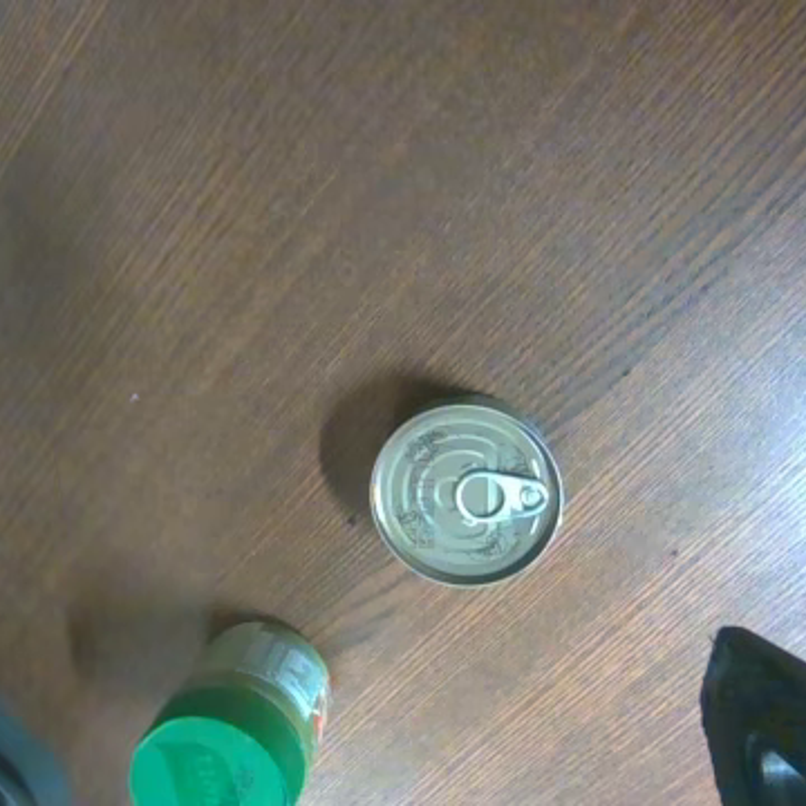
From the lens, the tin can at [466, 489] is about 29.0 cm away.
The real width of the tin can at [466, 489] is roughly 7.5 cm.
The depth of the green-lidded jar at [229, 746] is 27.3 cm.
